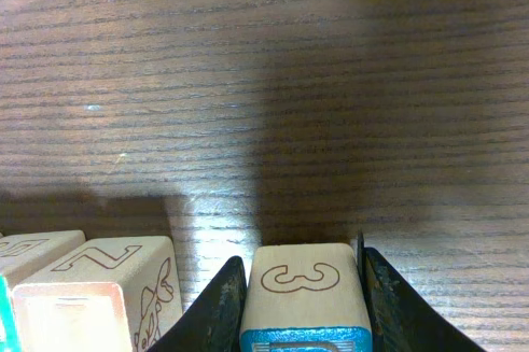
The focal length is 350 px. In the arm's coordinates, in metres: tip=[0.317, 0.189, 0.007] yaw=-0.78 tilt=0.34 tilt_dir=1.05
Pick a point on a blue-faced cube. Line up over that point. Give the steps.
Blue-faced cube: pixel (303, 281)
Going straight down, the gripper lands at: (293, 284)
Gap right in the image ≈ 0.004 m
Gap up in the image ≈ 0.005 m
Image right, in the arm's axes = (cos(yaw), sin(yaw)) = (cos(-0.78), sin(-0.78)) = (0.711, -0.703)
Image up, in the arm's axes = (-sin(yaw), cos(yaw)) = (0.703, 0.711)
Move = gap right · image right + gap up · image up = 0.004 · (0.711, -0.703) + 0.005 · (0.703, 0.711) = (0.006, 0.001) m
New position = tip + move = (0.317, 0.189) + (0.006, 0.001) = (0.323, 0.190) m
Length of the move = √(0.006² + 0.001²) = 0.006 m
Already lined up (within 0.02 m)? 0.006 < 0.02, so yes
